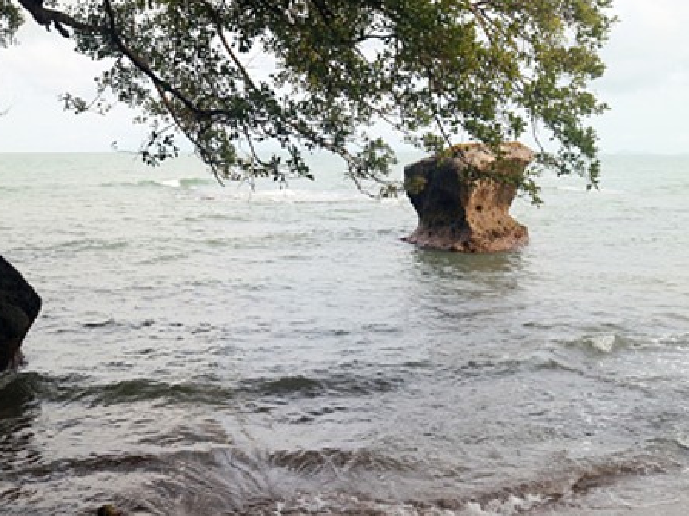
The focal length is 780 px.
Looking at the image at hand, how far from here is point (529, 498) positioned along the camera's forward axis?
655 centimetres

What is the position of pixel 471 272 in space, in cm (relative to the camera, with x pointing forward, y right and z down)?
(1898, 305, 36)

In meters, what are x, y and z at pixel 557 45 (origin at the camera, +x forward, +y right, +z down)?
(8.14, 2.17, -2.17)

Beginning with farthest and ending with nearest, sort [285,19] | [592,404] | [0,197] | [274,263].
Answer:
[0,197], [274,263], [592,404], [285,19]

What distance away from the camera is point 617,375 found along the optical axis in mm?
10505

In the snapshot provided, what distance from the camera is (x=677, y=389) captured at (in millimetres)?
9908

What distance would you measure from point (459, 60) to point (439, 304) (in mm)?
8307

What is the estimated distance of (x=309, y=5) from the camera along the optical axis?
770 centimetres

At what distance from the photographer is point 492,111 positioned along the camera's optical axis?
7667mm

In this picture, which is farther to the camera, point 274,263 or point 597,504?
point 274,263

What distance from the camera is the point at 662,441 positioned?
806 centimetres

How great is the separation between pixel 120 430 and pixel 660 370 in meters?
7.16

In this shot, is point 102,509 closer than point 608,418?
Yes

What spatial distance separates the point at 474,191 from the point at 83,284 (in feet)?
37.0

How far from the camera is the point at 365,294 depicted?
1629cm

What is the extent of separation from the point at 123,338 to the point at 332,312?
397 cm

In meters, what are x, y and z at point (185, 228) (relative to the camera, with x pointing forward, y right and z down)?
(28.14, -5.74, -1.08)

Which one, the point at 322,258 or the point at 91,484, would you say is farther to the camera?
the point at 322,258

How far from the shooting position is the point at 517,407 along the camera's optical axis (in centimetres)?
907

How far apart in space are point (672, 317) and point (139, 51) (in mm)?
10365

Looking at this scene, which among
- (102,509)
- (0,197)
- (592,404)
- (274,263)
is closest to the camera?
(102,509)

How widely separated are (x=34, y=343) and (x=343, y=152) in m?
5.97

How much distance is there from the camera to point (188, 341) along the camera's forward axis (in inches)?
469
